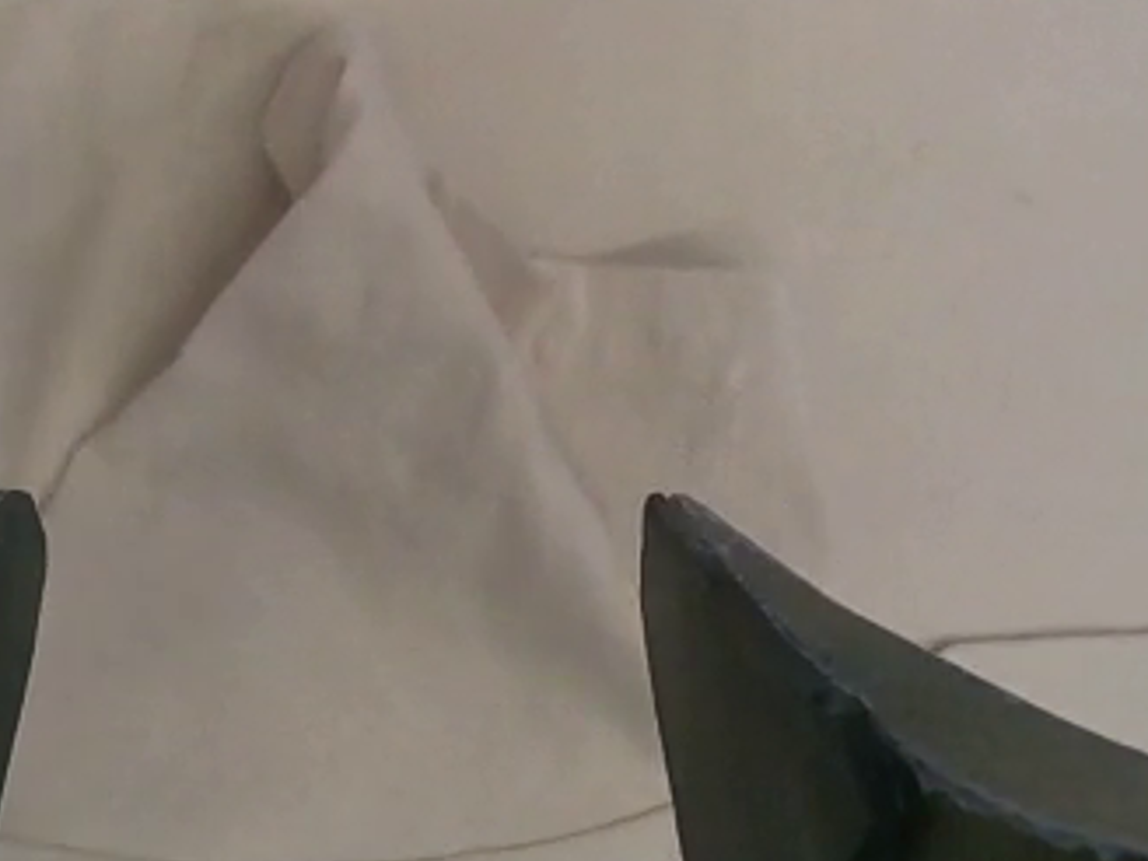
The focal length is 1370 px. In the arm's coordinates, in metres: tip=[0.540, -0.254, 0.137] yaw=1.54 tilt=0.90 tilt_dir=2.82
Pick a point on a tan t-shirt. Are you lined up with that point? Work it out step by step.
Tan t-shirt: pixel (1013, 5)
Going straight down, the gripper lands at: (149, 427)
Offset right in the picture: about 0.208 m
Offset up in the picture: about 0.097 m
Picture right, in the arm's axes = (cos(yaw), sin(yaw)) = (cos(1.54), sin(1.54)) = (0.031, 1.000)
Picture up, in the arm's axes = (-sin(yaw), cos(yaw)) = (-1.000, 0.031)
Move = offset right * picture right + offset up * picture up = 0.208 * (0.031, 1.000) + 0.097 * (-1.000, 0.031) = (-0.091, 0.211) m
Goal = tip + move = (0.540, -0.254) + (-0.091, 0.211) = (0.449, -0.043) m
Distance to move = sqrt((-0.091)^2 + 0.211^2) = 0.230 m
Lined up (within 0.02 m)? 0.230 >= 0.02, so no
